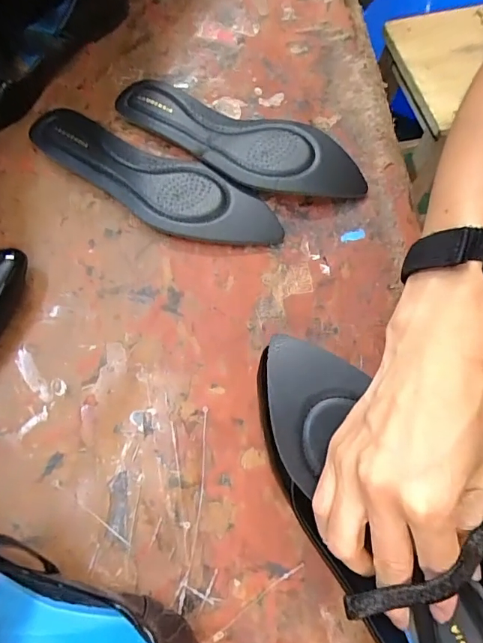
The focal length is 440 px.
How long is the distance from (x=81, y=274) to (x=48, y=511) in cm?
17.2

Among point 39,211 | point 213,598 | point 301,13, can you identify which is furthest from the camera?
point 301,13

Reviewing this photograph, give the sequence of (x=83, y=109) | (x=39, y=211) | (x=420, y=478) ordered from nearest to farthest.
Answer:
(x=420, y=478) < (x=39, y=211) < (x=83, y=109)

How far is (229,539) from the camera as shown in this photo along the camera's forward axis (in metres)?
0.279

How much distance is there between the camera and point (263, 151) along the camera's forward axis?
1.231 feet

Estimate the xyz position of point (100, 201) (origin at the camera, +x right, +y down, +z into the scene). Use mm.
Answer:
(-119, -101, 371)

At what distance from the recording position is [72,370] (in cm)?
31.9

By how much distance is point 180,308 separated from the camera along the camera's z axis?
339 mm

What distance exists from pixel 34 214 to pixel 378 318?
293 mm

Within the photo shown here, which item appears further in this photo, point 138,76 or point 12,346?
point 138,76

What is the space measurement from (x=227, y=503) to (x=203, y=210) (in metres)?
0.224

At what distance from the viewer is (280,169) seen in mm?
367

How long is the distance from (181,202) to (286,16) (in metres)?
0.257

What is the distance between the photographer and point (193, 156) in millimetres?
382

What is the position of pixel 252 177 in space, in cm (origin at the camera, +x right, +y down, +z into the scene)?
(0.9, -12.1, 36.7)

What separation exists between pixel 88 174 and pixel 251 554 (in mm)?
320

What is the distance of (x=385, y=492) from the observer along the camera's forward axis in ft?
0.662

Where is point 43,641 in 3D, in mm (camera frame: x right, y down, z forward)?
(-112, 181, 250)

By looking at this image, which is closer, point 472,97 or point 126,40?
point 472,97

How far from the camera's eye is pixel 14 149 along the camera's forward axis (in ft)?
1.269

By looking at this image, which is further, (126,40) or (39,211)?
(126,40)

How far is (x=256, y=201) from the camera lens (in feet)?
1.207

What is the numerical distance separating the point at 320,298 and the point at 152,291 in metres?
0.132
